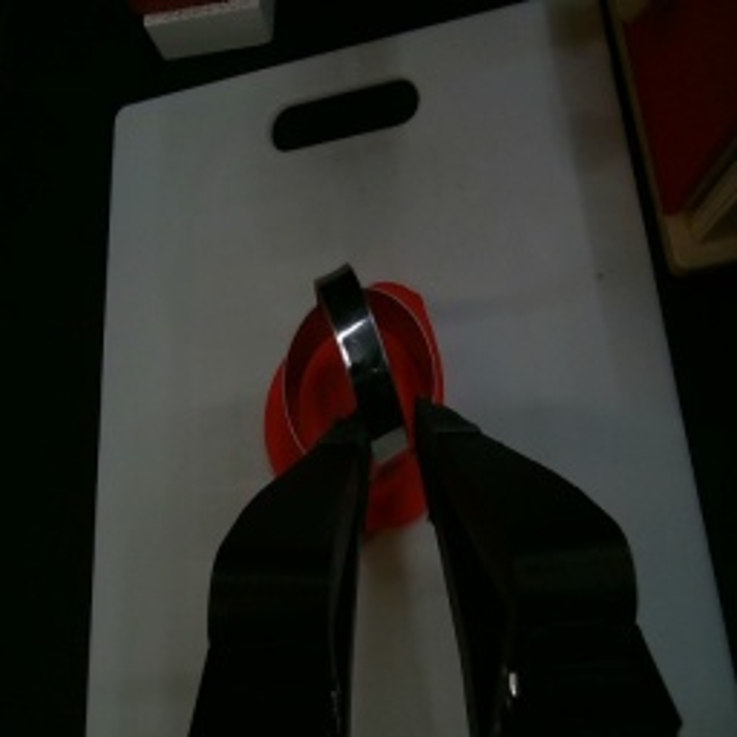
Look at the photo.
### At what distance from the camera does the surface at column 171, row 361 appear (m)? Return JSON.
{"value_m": 0.232}

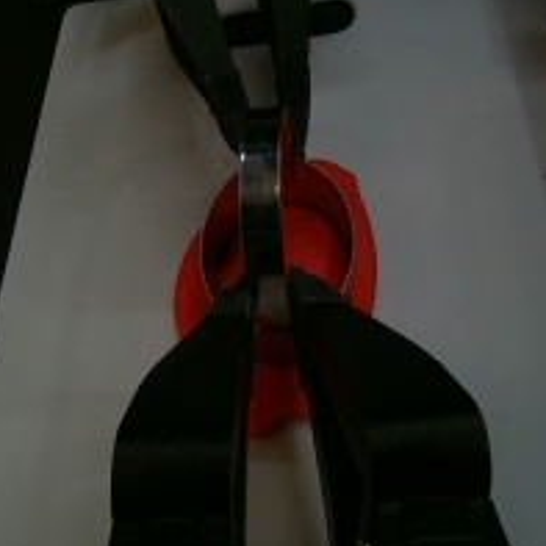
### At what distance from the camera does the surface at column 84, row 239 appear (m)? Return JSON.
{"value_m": 0.201}

